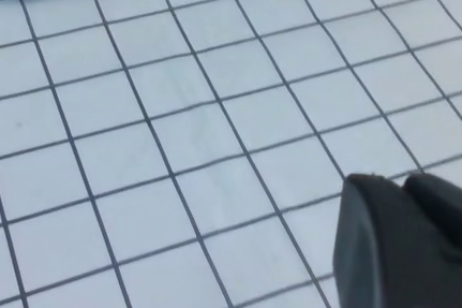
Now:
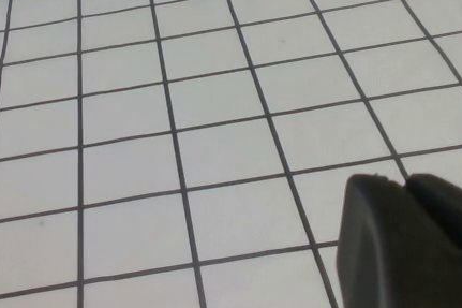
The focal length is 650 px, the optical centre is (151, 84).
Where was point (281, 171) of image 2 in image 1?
[16, 292]
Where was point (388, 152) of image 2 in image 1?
[110, 262]
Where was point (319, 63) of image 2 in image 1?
[53, 154]
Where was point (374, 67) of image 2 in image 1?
[101, 157]
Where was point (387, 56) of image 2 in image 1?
[112, 143]
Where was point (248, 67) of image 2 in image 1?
out of view
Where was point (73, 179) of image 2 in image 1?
out of view
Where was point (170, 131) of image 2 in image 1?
out of view
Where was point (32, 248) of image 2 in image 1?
out of view
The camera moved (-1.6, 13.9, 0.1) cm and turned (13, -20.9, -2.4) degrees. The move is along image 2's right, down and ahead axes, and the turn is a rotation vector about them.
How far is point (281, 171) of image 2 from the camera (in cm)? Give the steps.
Match in image 1: (16, 292)
Lens distortion: small
Without the rotation = (16, 292) rotated by (-13, 20.9, 2.4) degrees = (243, 467)
Parallax in y = 467 - 171 = 296 px
Pixels from centre = 467 - 84 = 383 px
Depth = (focal length * move down - pixels from centre * move ahead) / parallax = (650 * 13.9 - 383 * 0.1) / 296 = (9035 - 38.3) / 296 = 8996.7 / 296 = 30.4 cm
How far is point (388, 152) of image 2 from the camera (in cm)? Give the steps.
Match in image 1: (110, 262)
Lens distortion: small
Without the rotation = (110, 262) rotated by (-13, 20.9, 2.4) degrees = (350, 452)
Parallax in y = 452 - 152 = 300 px
Pixels from centre = 452 - 84 = 368 px
Depth = (focal length * move down - pixels from centre * move ahead) / parallax = (650 * 13.9 - 368 * 0.1) / 300 = (9035 - 36.8) / 300 = 8998.2 / 300 = 30.0 cm
